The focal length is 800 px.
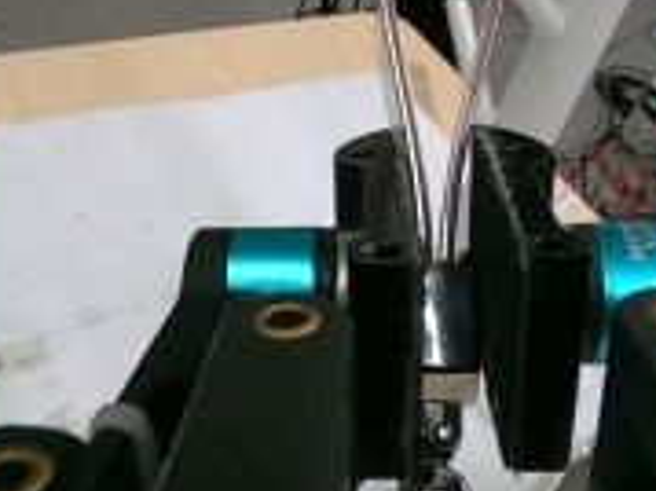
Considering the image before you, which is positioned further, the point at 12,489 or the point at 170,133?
the point at 170,133

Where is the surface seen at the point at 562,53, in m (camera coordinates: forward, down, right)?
(0.213, -0.052, 0.064)

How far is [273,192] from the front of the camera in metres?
0.42

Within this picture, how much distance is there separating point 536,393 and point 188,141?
368 mm

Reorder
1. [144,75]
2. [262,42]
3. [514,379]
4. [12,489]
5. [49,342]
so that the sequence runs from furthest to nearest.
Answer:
[262,42], [144,75], [49,342], [514,379], [12,489]

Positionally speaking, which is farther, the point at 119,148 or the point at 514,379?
the point at 119,148

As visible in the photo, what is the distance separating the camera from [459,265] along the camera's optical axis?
0.11 m

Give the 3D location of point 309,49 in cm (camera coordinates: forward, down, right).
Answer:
(56.0, -13.8, -1.2)

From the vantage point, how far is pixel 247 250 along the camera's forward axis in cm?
9.6

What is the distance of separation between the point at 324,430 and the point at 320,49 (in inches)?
20.68

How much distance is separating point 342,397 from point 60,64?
47.5 cm

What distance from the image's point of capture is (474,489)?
306 mm

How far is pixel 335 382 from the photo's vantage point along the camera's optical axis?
6.7 centimetres

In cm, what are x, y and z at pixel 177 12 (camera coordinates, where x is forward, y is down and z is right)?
(167.5, -48.5, -31.0)

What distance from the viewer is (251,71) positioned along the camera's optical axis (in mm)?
527

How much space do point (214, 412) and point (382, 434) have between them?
0.04 metres

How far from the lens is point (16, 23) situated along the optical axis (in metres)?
1.54

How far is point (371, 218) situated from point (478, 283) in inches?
0.67

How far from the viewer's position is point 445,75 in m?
0.56

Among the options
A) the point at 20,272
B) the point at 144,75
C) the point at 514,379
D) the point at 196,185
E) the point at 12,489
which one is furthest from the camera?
the point at 144,75

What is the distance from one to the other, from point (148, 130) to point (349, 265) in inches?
14.40

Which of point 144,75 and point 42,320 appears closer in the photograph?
point 42,320

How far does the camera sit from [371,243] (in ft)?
0.31
